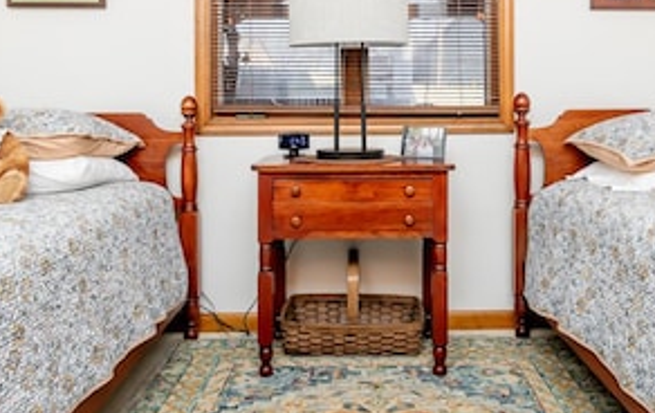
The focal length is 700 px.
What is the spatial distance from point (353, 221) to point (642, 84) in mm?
1360

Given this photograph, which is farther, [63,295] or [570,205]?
[570,205]

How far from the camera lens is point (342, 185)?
2.38 meters

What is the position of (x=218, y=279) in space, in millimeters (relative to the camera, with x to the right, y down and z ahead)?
(-434, 282, 2932)

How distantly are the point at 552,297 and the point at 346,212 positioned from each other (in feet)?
2.50

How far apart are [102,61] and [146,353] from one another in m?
1.15

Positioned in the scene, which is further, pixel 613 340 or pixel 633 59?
pixel 633 59

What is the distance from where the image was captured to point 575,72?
2763 millimetres

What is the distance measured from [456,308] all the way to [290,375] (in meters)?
0.82

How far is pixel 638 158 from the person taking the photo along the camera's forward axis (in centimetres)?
224

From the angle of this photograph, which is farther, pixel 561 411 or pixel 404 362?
pixel 404 362

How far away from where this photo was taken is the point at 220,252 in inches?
115

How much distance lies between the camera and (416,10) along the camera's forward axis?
2.79m

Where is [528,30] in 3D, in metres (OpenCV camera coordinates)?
(0.82, -0.71, 2.74)

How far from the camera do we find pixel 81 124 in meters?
2.46

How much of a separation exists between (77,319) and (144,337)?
1.55ft

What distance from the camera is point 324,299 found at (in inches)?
113

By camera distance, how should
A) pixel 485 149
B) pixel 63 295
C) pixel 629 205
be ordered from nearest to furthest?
pixel 63 295 → pixel 629 205 → pixel 485 149

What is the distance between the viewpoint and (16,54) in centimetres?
284

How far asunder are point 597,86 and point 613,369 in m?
1.33

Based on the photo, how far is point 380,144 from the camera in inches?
111

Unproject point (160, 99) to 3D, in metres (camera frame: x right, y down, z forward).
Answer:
(-0.67, -0.44, 2.85)

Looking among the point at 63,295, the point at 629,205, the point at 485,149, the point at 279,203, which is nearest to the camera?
the point at 63,295
